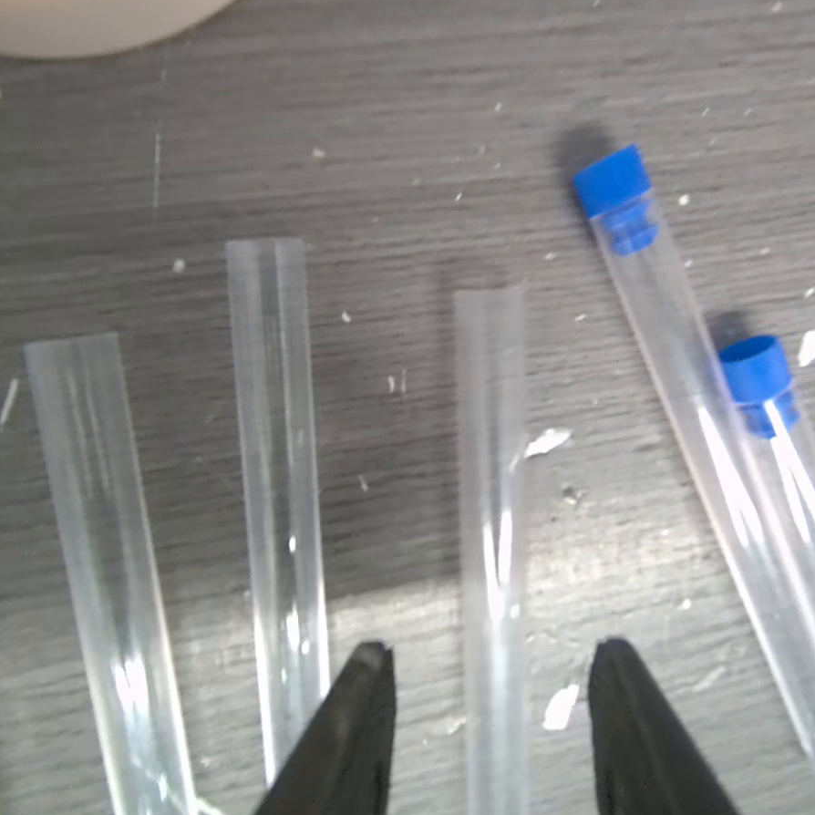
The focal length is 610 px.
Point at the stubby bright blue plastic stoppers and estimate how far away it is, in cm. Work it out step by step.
Position in the image: (612, 180)
Edge pixels: (602, 158), (640, 250)
Size in pixels = sqrt((640 - 602)**2 + (250 - 158)**2) = 100 px
Real size ~ 2.1 cm
Distance = focal length * real size / size in pixels = 610 * 2.1 / 100 = 12.8 cm
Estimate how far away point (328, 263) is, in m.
0.14
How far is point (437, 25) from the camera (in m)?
0.14
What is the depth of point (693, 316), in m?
0.15
